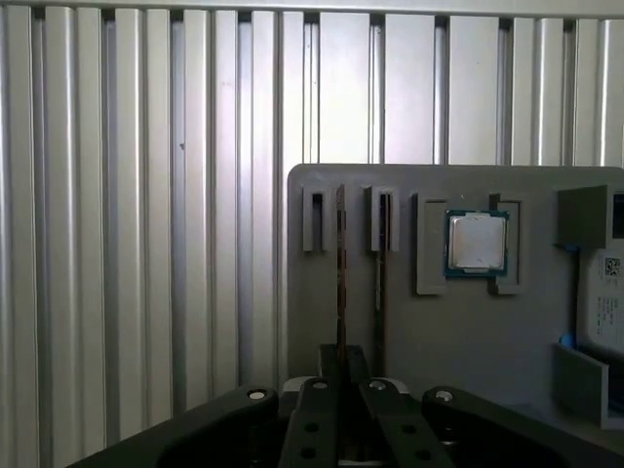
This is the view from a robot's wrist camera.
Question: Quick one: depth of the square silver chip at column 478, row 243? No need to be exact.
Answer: roughly 22 cm

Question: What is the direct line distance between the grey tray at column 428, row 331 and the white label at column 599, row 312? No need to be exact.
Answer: roughly 9 cm

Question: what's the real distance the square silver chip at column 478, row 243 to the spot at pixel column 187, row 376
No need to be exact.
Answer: roughly 19 cm

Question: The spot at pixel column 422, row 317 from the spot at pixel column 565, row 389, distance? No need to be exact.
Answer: roughly 9 cm

